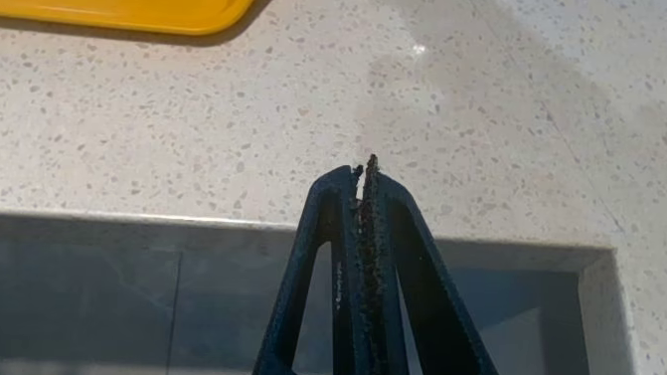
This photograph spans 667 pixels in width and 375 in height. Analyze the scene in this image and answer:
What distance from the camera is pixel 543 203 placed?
12.03 inches

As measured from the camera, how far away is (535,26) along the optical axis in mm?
351

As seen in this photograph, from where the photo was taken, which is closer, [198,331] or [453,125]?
[453,125]

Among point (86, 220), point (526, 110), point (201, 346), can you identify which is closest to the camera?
point (86, 220)

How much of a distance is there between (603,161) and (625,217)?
1.18 inches

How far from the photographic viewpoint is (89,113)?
0.30m

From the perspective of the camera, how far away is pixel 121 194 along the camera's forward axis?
282 millimetres

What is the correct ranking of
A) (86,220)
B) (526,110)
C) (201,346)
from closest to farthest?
(86,220)
(526,110)
(201,346)

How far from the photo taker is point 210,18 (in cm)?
31.5

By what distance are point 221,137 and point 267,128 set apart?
0.89 inches

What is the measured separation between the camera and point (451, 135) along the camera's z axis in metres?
0.32

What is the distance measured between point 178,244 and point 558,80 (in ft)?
0.69

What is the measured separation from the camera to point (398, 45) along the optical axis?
335 millimetres

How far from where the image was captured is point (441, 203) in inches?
11.78

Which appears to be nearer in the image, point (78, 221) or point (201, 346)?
point (78, 221)

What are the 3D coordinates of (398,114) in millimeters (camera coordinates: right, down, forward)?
(30, -35, 317)

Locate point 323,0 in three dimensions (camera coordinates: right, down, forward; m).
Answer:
(-0.007, -0.098, 0.342)

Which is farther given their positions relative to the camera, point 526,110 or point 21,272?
point 21,272

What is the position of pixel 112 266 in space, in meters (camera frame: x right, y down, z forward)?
(-0.407, 0.144, 1.132)

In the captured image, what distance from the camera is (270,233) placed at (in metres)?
0.29

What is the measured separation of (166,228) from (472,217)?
0.14 m

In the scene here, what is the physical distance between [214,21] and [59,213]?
4.69 inches

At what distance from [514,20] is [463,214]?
12.0 centimetres
